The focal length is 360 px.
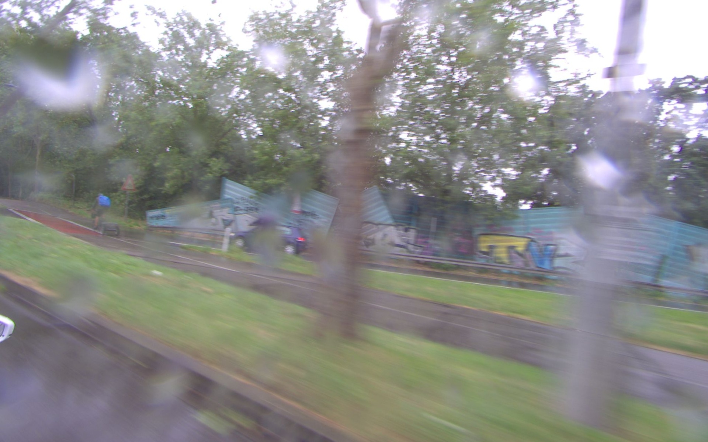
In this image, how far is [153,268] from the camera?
839 centimetres

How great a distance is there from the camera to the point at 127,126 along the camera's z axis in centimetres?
2761

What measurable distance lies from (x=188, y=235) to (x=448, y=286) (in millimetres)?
17404

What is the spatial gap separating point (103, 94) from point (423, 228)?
57.0 ft

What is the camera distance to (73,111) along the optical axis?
2704 centimetres

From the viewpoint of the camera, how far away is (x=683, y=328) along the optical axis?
10.3 metres

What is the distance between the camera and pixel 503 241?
22.3 m

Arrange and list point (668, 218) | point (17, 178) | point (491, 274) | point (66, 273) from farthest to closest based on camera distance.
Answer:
point (17, 178) → point (668, 218) → point (491, 274) → point (66, 273)

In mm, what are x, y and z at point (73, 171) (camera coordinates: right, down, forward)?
(-23641, -4776, 30552)

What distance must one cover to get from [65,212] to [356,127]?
31635 mm

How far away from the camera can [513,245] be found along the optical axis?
2224cm

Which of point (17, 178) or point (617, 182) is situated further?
point (17, 178)

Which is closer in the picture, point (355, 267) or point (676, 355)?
point (355, 267)

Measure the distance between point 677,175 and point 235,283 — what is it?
28049 mm

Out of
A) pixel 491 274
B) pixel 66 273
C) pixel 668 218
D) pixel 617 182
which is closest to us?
pixel 617 182

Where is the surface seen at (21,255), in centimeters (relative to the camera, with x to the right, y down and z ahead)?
(-630, 44, 687)

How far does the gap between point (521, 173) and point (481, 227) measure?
420cm

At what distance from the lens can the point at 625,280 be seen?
2.88 meters

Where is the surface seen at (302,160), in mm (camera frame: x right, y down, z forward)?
(-3295, -4192, 22555)

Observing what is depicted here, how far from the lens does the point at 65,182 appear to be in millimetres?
31325

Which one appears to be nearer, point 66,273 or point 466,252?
point 66,273

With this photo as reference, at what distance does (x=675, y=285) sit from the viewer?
21550 mm

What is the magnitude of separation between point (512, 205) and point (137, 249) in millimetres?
20543
